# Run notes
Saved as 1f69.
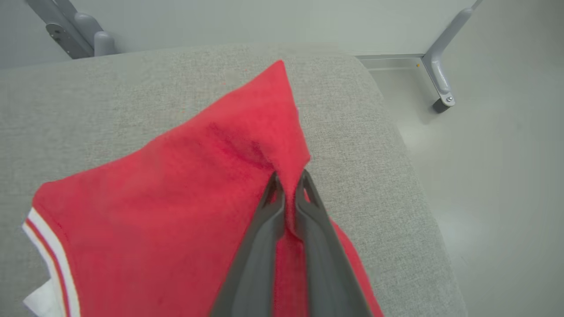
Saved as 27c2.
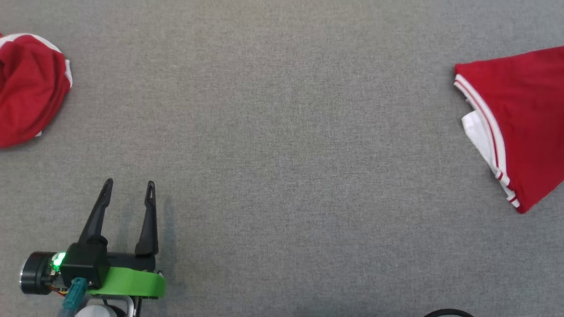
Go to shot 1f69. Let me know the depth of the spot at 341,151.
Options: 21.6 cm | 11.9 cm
21.6 cm
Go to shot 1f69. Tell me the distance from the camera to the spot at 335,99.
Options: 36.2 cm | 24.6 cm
24.6 cm
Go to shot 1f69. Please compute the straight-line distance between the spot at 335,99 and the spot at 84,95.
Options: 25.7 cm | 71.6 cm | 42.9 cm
25.7 cm
